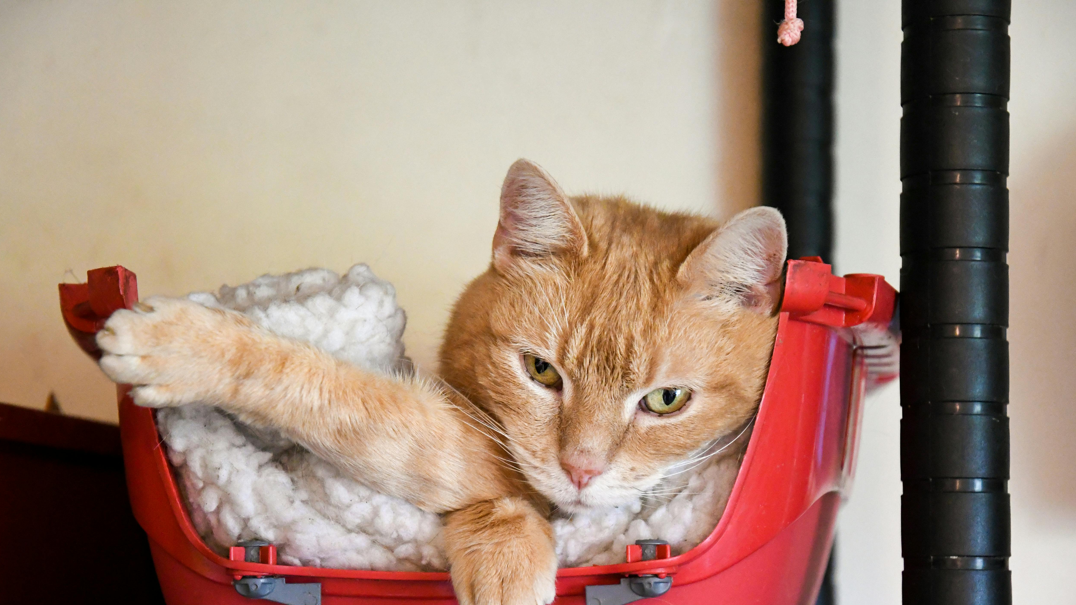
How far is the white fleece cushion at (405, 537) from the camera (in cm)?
93.8
